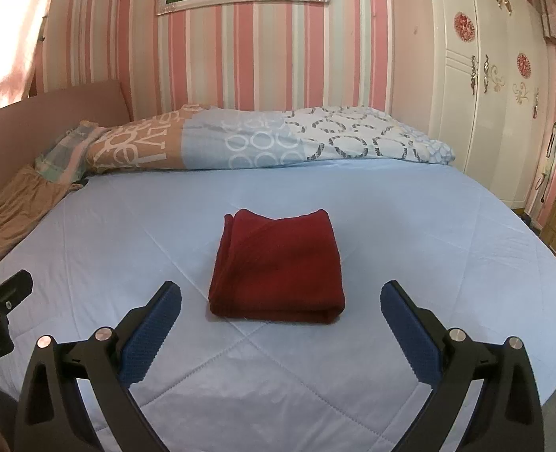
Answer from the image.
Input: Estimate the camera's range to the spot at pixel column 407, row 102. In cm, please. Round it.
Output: 143
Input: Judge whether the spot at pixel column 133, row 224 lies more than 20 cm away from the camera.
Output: yes
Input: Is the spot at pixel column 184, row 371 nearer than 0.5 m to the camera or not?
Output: yes
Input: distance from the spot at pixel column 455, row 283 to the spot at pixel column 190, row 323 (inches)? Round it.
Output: 20
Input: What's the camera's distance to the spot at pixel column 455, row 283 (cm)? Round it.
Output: 40
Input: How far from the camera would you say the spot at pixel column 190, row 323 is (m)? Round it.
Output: 0.36
